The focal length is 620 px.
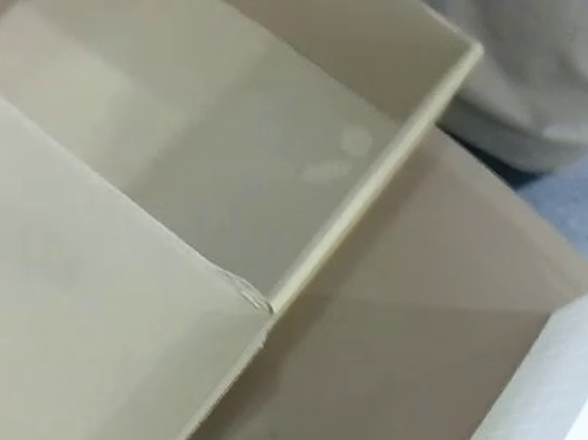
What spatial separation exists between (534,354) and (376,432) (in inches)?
4.33

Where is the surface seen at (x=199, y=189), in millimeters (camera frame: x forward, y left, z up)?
(405, 61, 21)

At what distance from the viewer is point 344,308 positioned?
1.244ft

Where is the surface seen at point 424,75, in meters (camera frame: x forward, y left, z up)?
(0.384, -0.083, 0.093)

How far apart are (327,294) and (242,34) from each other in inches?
7.98

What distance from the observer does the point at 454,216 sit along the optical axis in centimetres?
39.9

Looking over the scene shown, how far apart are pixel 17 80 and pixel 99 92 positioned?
6.6 cm

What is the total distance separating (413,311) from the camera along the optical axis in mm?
379

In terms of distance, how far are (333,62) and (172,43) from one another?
0.12 meters

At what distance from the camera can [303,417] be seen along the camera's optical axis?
0.36 metres

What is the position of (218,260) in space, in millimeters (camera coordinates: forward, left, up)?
(388, 47, -25)

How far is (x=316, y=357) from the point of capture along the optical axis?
1.211ft

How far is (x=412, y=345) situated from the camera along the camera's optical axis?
1.219ft

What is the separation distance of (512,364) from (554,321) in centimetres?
3.9

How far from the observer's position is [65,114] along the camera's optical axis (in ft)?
1.37

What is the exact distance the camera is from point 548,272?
387 mm

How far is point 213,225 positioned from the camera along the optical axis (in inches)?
15.60

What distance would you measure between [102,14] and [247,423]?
1.054ft
